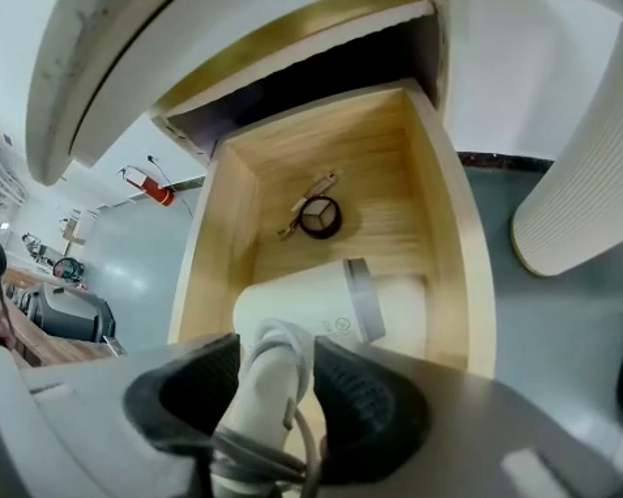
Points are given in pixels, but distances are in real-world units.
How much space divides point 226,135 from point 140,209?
217.1cm

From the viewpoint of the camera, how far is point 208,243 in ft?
0.569

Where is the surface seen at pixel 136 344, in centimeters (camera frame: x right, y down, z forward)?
(-131.2, 77.8, 108.6)

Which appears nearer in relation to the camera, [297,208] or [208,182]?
[208,182]

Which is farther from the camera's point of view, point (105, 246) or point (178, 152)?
point (105, 246)

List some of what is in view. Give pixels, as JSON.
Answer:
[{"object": "hair dryer", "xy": [321, 305]}]

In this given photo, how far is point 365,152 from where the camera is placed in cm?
21.1

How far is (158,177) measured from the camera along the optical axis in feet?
3.851

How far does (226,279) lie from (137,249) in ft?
6.326

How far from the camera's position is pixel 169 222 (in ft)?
4.403

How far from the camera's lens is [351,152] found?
0.213m

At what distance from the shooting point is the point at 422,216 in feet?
0.586

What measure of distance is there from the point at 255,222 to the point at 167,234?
59.31 inches

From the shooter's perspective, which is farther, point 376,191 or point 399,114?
point 376,191

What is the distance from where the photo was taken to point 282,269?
225 millimetres

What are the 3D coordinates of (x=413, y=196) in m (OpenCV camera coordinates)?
(0.109, -0.054, 0.199)

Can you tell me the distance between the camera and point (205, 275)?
0.547 feet

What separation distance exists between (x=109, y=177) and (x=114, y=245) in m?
0.839
